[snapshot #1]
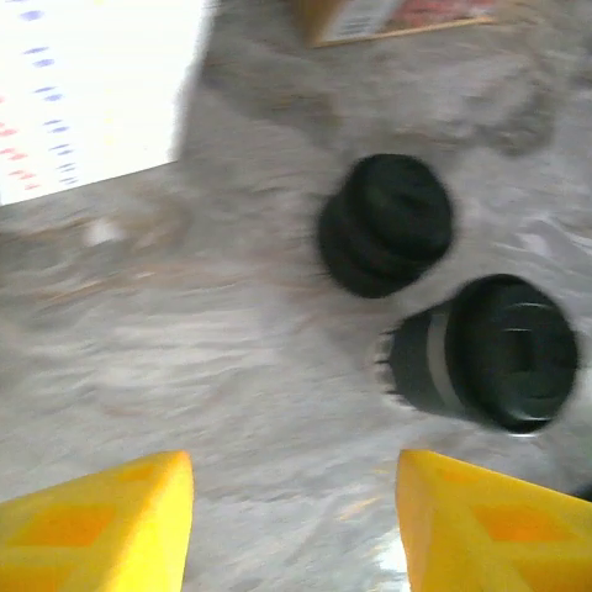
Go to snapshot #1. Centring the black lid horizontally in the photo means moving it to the left.
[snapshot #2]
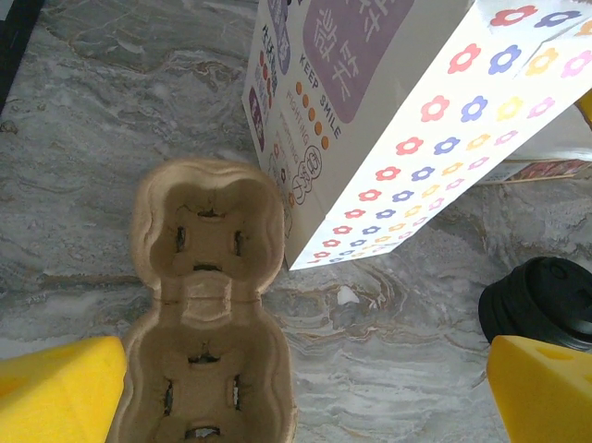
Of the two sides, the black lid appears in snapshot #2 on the right.
